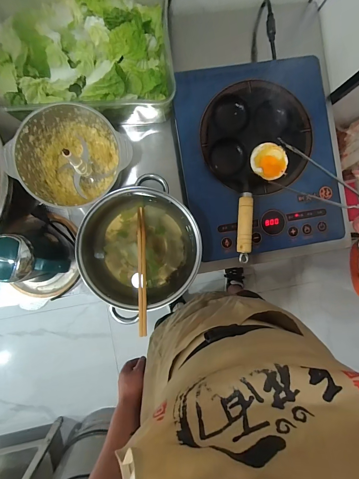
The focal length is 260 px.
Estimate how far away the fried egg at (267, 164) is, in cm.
53.5
